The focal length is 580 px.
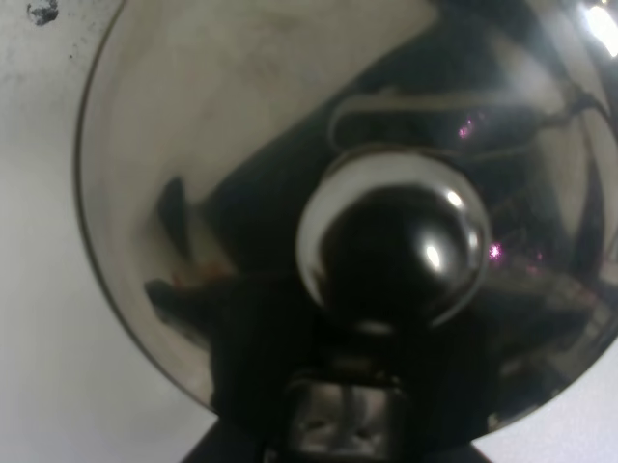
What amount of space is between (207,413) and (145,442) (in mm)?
23

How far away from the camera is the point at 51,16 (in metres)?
0.159

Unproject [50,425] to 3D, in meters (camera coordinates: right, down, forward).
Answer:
(-0.085, 0.062, 0.192)

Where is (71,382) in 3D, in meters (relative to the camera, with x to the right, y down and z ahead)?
(-0.076, 0.046, 0.187)

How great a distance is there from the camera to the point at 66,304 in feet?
0.591

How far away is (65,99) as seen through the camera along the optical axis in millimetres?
164

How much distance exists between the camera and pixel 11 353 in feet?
0.610

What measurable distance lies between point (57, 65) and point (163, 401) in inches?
4.12

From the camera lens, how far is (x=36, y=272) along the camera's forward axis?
0.584 feet

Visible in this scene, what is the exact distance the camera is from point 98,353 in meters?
0.184

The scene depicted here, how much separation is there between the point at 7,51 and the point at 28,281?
0.219 feet

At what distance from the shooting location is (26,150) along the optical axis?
16.9 cm

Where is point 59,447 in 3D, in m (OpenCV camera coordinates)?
(-0.083, 0.069, 0.193)

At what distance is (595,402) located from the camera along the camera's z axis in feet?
0.574

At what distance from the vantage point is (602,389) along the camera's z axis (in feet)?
0.570

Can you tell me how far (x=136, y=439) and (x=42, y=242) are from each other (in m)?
0.069

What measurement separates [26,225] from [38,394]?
5.6 centimetres
